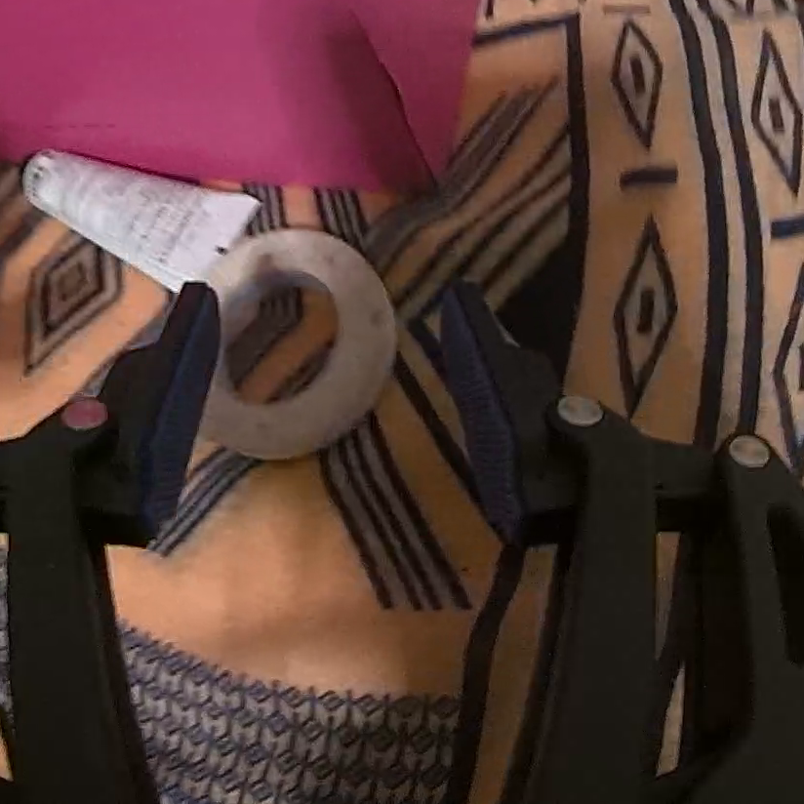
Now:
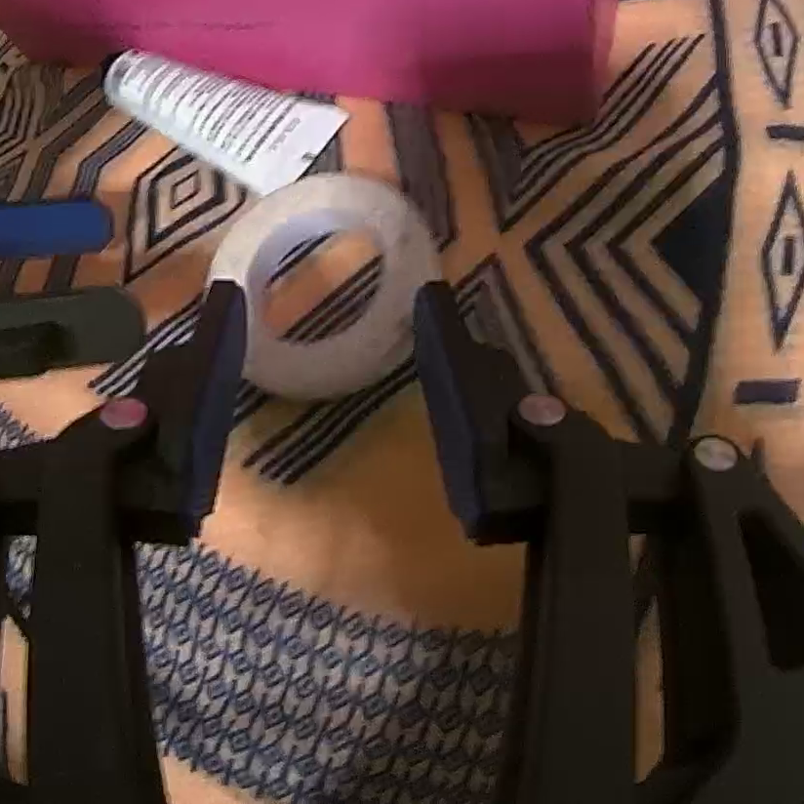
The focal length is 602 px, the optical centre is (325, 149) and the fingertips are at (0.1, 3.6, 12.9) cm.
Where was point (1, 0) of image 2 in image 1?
out of view
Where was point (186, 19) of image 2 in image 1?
[92, 115]
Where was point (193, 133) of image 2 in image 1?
[109, 231]
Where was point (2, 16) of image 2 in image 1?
out of view
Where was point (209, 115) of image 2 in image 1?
[123, 212]
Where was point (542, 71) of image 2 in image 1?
[368, 149]
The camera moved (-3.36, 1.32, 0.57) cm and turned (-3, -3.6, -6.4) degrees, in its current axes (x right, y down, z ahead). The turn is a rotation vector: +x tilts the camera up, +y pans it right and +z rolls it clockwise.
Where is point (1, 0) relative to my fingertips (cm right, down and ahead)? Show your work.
Match in image 1: out of view, so can't triangulate
Depth ≈ 24.7 cm
Right of the camera ≈ -15.2 cm
Down from the camera ≈ -7.0 cm
From the fingertips = (right, down, depth) - fingertips = (-15.2, -7.0, 24.7) - (0.1, 3.6, 12.9) = (-15.3, -10.6, 11.8) cm
If I closed now, would that point be between the fingertips? no
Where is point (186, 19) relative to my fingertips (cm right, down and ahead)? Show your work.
Match in image 1: (92, 115)
Lens distortion: too large to triangulate
Depth ≈ 19.3 cm
Right of the camera ≈ -4.6 cm
Down from the camera ≈ -4.3 cm
From the fingertips = (right, down, depth) - fingertips = (-4.6, -4.3, 19.3) - (0.1, 3.6, 12.9) = (-4.7, -7.9, 6.4) cm
If I closed now, would that point be between the fingertips? no
